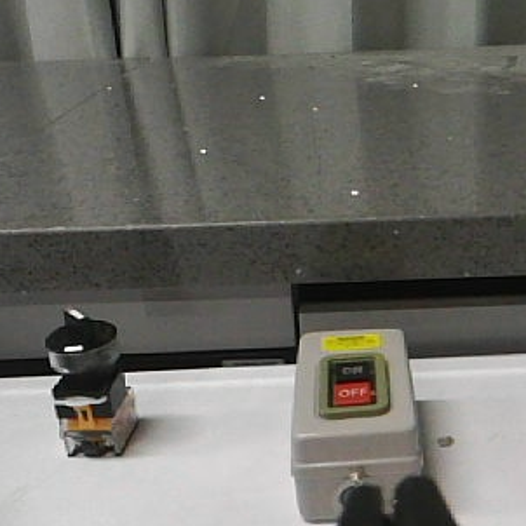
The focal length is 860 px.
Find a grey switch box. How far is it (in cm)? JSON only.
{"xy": [357, 436], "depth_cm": 37.6}
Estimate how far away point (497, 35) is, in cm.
108.3
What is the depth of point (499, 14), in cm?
107.1
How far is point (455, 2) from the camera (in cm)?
107.0
